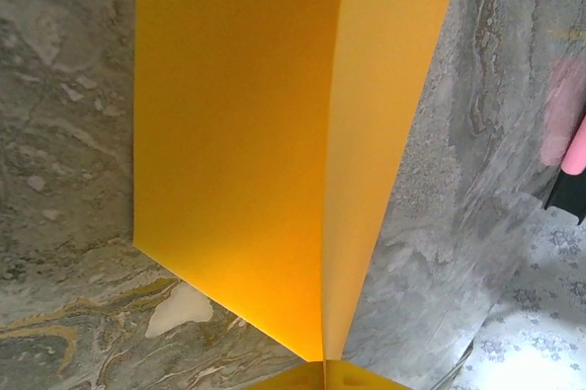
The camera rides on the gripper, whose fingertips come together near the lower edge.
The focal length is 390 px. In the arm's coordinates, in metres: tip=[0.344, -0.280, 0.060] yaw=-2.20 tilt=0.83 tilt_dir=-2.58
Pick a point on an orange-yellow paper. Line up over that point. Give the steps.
Orange-yellow paper: at (277, 104)
Where the gripper would land: (216, 284)
Error right in the image: about 0.004 m
Error up in the image: about 0.064 m
Image right, in the arm's axes = (cos(yaw), sin(yaw)) = (cos(-2.20), sin(-2.20)) = (-0.589, -0.808)
Image up, in the arm's axes = (-sin(yaw), cos(yaw)) = (0.808, -0.589)
Move = error right * image right + error up * image up = 0.004 * (-0.589, -0.808) + 0.064 * (0.808, -0.589) = (0.049, -0.041) m
New position = tip + move = (0.344, -0.280) + (0.049, -0.041) = (0.393, -0.321) m
Length of the move = sqrt(0.049^2 + (-0.041)^2) = 0.064 m
Lined up to begin with (within 0.02 m)? 0.064 >= 0.02, so no
